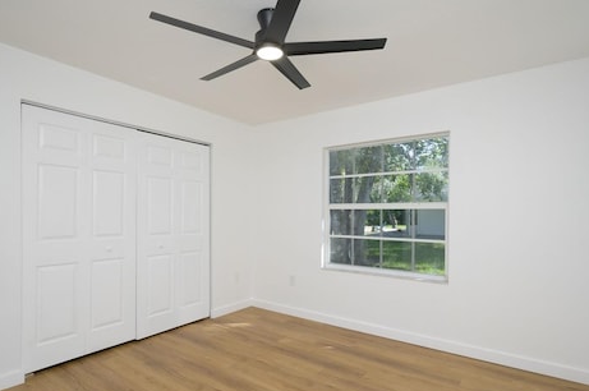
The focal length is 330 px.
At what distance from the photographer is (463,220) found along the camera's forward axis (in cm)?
320

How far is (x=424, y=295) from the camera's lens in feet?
10.9

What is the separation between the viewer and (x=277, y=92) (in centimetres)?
340

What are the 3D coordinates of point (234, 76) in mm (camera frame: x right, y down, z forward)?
(-556, -1080, 2988)

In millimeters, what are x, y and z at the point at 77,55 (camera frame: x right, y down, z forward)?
(-1766, -1128, 2598)

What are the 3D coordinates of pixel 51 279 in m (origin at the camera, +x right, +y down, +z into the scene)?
(-2.06, 0.71, 2.61)

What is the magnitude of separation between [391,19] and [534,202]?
198 cm

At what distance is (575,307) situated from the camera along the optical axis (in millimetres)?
2688

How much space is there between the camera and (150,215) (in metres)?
3.38

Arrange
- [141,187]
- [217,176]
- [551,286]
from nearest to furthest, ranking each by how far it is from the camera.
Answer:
1. [551,286]
2. [141,187]
3. [217,176]

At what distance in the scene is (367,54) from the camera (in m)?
2.63

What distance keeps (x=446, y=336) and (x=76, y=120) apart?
400cm

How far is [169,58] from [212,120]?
147 centimetres

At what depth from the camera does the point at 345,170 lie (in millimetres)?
4063

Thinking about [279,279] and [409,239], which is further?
[279,279]

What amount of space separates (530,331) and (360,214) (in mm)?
1884

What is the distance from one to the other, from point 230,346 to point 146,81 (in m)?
2.72

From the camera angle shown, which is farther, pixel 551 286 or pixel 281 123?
pixel 281 123

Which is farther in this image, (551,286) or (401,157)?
(401,157)

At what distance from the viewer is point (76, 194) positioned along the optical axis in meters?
2.79

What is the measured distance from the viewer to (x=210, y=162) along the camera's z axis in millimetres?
4102

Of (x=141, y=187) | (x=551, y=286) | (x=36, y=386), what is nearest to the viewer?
(x=36, y=386)

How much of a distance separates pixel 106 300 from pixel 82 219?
0.81 meters
